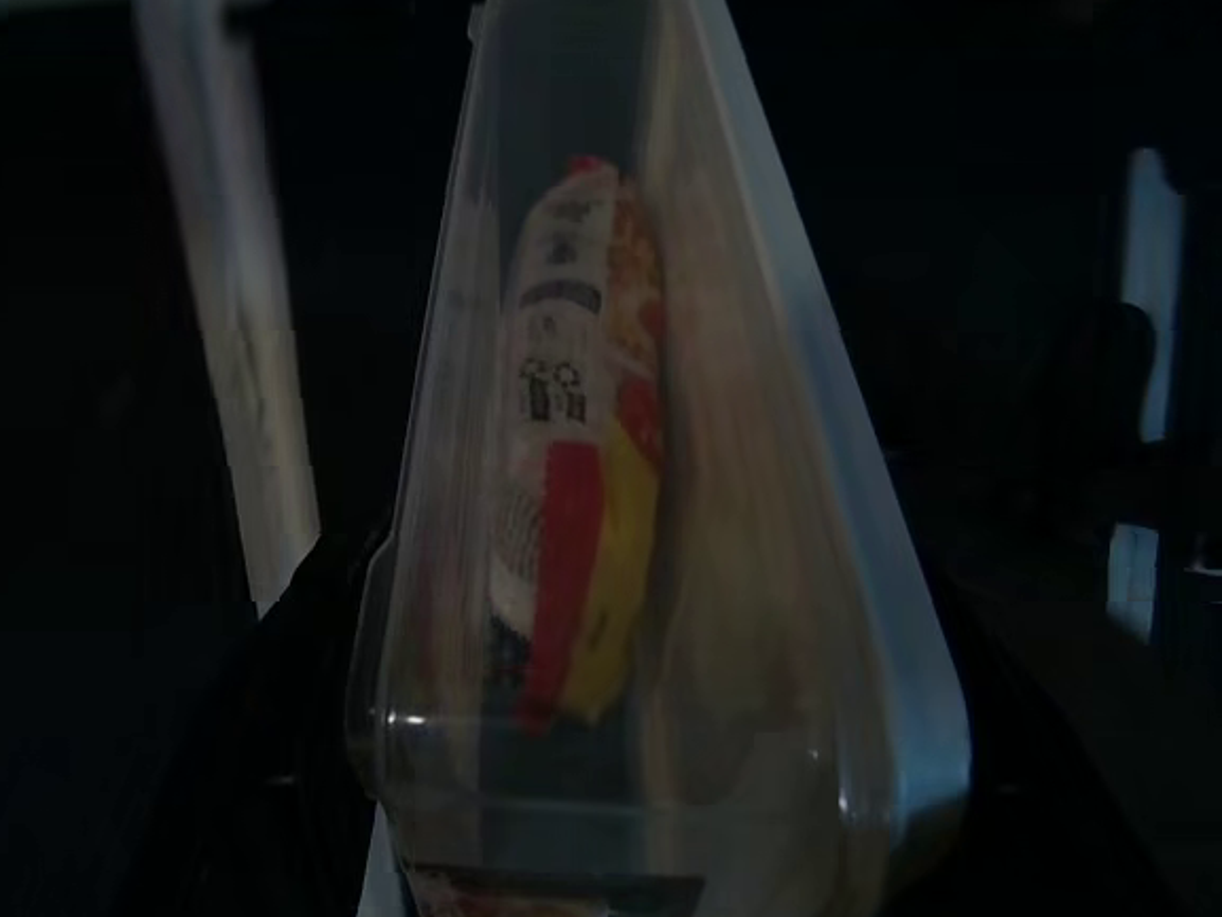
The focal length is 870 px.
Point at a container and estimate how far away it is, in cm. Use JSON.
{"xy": [562, 829], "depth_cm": 7.7}
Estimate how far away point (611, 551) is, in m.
0.104
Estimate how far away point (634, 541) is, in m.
0.107
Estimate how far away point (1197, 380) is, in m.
0.601
